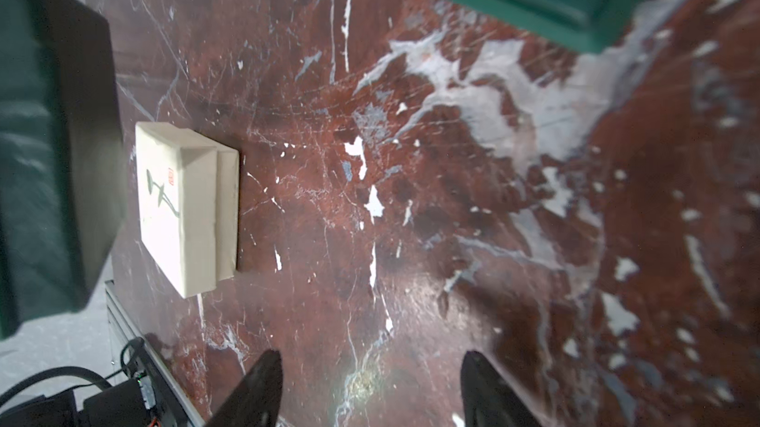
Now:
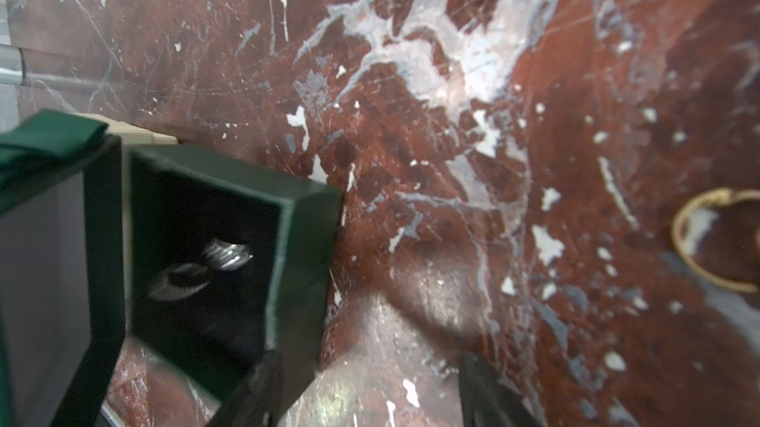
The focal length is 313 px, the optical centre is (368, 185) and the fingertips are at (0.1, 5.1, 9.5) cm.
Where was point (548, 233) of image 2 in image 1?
[621, 304]
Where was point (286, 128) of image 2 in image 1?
[343, 156]
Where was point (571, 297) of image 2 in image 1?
[643, 372]
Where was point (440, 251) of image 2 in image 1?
[498, 300]
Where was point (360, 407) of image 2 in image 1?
out of view
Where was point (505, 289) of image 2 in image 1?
[567, 350]
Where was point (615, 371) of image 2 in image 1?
out of view
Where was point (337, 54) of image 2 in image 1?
[398, 91]
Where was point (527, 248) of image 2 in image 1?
[595, 314]
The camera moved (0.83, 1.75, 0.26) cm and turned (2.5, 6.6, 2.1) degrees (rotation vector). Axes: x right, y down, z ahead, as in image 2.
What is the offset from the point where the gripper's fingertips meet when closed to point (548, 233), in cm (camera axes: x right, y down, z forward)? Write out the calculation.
In image 1: (621, 304)
Lens distortion: small
With the camera's turn undone = (621, 304) rotated by (-2.5, -6.6, -2.1) degrees = (574, 301)
Disparity in y = 301 − 233 = 68 px
Pixels from centre = 301 − 185 = 116 px
Depth = (focal length × move down − pixels from centre × move ahead) / disparity = (313 × 1.75 − 116 × 0.26) / 68 = (547.75 − 30.16) / 68 = 517.59 / 68 = 7.6 cm
Right of the camera = (x − centre x) × depth / focal length = (548 − 368) × 7.6 / 313 = 4.4 cm
Down from the camera = (y − centre y) × depth / focal length = (233 − 185) × 7.6 / 313 = 1.2 cm
Offset = (right, down, depth) − fingertips = (4.4, 1.2, 7.6) − (0.1, 5.1, 9.5) = (4.3, -3.9, -1.9) cm
Between the fingers? no
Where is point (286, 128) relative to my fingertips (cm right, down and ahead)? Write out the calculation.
In image 1: (343, 156)
Lens distortion: small
With the camera's turn undone = (343, 156) rotated by (-2.5, -6.6, -2.1) degrees = (306, 171)
Disparity in y = 171 − 128 = 43 px
Pixels from centre = 171 − 185 = -14 px
Depth = (focal length × move down − pixels from centre × move ahead) / disparity = (313 × 1.75 − (-14) × 0.26) / 43 = (547.75 − (-3.64)) / 43 = 551.39 / 43 = 12.8 cm
Right of the camera = (x − centre x) × depth / focal length = (286 − 368) × 12.8 / 313 = -3.4 cm
Down from the camera = (y − centre y) × depth / focal length = (128 − 185) × 12.8 / 313 = -2.3 cm
Offset = (right, down, depth) − fingertips = (-3.4, -2.3, 12.8) − (0.1, 5.1, 9.5) = (-3.5, -7.4, 3.3) cm
Between the fingers? no
